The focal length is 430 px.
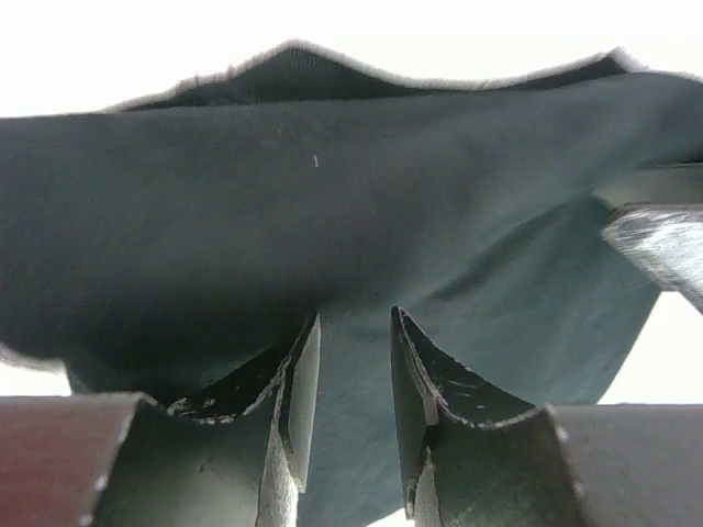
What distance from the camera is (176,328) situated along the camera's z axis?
125 mm

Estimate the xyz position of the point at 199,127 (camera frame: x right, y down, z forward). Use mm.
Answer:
(-40, -34, 107)

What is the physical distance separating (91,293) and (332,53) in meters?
0.091

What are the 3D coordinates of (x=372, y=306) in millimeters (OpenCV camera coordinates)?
(5, 15, 151)

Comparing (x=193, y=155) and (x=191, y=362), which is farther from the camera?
(x=191, y=362)

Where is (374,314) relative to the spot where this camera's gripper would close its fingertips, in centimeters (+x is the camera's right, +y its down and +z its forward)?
(0.8, -0.1, 0.4)

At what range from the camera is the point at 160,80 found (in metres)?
0.099

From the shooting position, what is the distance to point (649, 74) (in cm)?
18.2

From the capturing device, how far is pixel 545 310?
8.25 inches

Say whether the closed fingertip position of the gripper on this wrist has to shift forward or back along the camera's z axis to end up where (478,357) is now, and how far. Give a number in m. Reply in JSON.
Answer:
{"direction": "forward", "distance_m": 0.053}

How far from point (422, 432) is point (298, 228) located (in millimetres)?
73

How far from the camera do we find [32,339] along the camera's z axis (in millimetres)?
112

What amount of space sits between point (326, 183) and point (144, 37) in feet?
0.190

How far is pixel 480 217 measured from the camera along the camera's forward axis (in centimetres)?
15.4

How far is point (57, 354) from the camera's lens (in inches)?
4.57

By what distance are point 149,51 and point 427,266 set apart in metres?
0.103

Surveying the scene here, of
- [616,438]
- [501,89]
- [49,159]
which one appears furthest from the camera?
[501,89]

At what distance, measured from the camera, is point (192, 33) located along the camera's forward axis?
0.097 meters

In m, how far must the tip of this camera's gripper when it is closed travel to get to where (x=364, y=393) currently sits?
0.043

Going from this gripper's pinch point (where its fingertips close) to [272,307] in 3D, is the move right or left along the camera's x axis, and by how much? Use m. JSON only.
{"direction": "left", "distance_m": 0.025}

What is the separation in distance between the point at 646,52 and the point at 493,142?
0.348 feet

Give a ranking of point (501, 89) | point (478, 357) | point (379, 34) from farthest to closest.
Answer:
point (478, 357)
point (501, 89)
point (379, 34)

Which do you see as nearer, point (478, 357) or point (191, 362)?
point (191, 362)

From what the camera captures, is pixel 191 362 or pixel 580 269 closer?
pixel 191 362

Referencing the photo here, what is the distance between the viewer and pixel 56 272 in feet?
0.350

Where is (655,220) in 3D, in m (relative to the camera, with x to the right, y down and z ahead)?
(0.104, -0.016, 0.148)

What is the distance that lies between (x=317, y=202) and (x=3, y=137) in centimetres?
7.5
